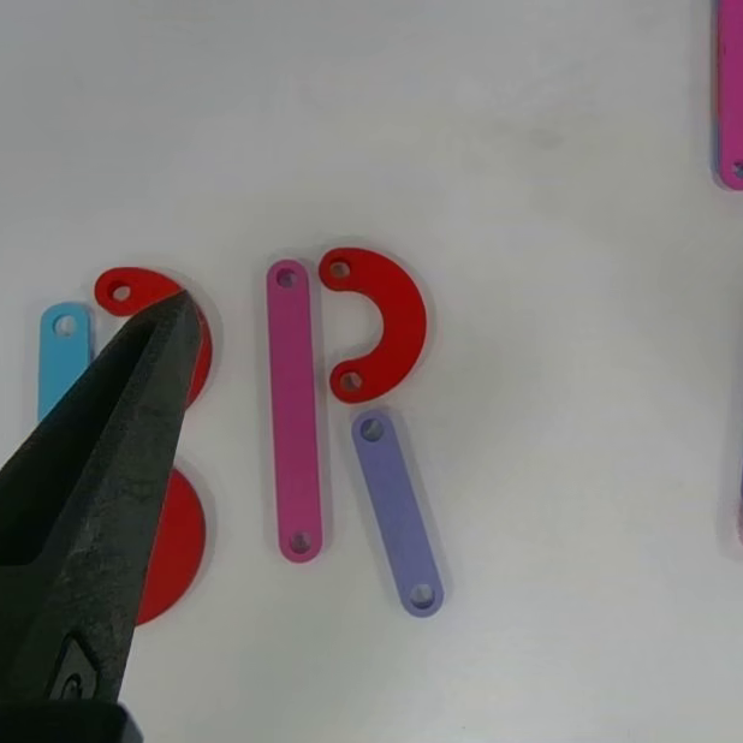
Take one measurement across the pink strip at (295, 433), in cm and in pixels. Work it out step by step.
Actual size: about 13.0 cm
Endpoints: (287, 260), (301, 561)
Size in pixels = sqrt((301 - 287)^2 + (561 - 260)^2) = 301 px
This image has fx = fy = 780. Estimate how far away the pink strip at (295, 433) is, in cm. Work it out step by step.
Depth = focal length * actual size / size in pixels = 780 * 13.0 / 301 = 33.7 cm
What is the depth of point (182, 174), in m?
0.356
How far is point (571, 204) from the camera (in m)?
0.363
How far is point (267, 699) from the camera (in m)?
0.310
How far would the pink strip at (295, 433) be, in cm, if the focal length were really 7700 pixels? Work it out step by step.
Depth = focal length * actual size / size in pixels = 7700 * 13.0 / 301 = 332.6 cm
